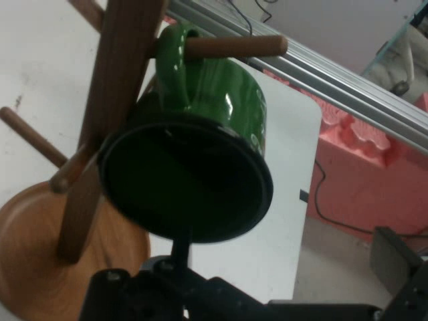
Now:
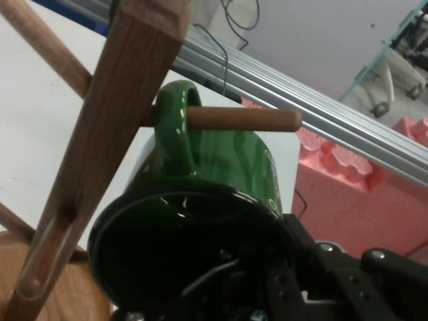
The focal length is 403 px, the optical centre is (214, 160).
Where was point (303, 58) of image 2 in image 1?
[326, 32]
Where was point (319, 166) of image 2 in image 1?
[338, 140]
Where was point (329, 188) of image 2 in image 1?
[346, 163]
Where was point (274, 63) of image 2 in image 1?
[296, 37]
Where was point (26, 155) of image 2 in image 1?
[68, 114]
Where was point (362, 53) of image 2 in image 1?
[385, 28]
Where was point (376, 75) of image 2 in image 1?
[397, 54]
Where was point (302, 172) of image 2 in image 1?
[322, 146]
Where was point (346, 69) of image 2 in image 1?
[368, 44]
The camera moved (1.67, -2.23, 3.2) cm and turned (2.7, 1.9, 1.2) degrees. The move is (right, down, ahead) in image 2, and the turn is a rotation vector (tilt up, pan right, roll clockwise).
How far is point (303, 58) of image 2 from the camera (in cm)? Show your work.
Same point in image 1: (326, 32)
Lens distortion: small
Without the rotation = (326, 32) rotated by (-2.7, -1.9, -1.2) degrees = (308, 51)
Disparity in y = 51 - 58 = -7 px, too small to triangulate
Estimated depth: about 99.3 cm
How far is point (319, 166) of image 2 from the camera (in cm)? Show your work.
Same point in image 1: (338, 140)
Lens distortion: small
Without the rotation = (338, 140) rotated by (-2.7, -1.9, -1.2) degrees = (323, 157)
Disparity in y = 157 - 166 = -9 px, too small to triangulate
Estimated depth: about 102.8 cm
